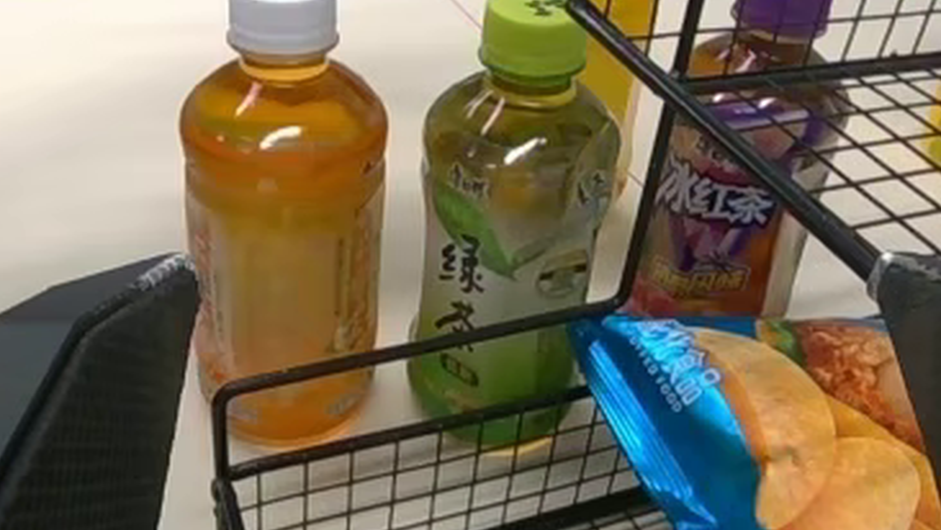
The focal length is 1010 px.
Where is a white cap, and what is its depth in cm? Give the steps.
Location: (284, 6)
Opposite edges: (230, 10), (335, 10)
Span in the image = 335 - 230 = 105 px
True span ~ 2.8 cm
Distance = focal length * true span / span in the image = 1010 * 2.8 / 105 = 26.9 cm
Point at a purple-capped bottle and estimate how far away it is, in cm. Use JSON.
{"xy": [723, 240], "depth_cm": 34.0}
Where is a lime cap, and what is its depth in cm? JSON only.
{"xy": [533, 39], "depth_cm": 27.3}
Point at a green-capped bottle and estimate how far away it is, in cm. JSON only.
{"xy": [523, 147], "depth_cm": 28.5}
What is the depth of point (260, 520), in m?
0.29
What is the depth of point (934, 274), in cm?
9.3
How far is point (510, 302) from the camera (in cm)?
30.0
